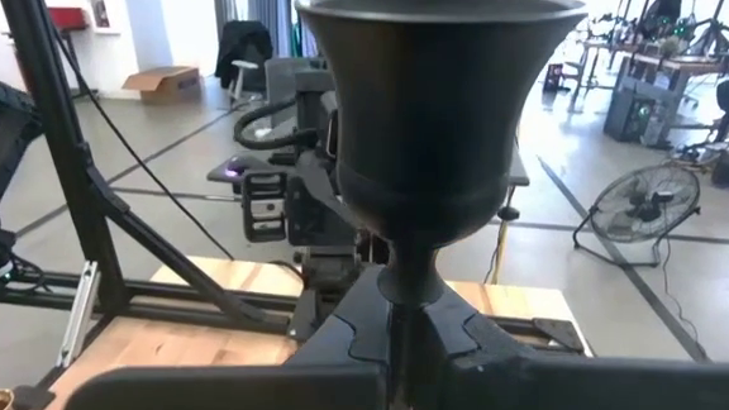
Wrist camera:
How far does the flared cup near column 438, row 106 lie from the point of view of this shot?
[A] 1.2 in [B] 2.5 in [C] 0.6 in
[B]
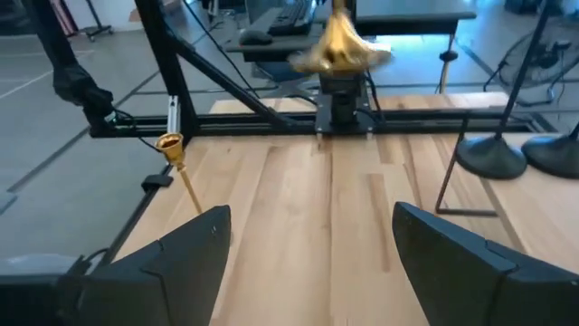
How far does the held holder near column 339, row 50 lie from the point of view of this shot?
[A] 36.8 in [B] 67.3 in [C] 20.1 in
[C]
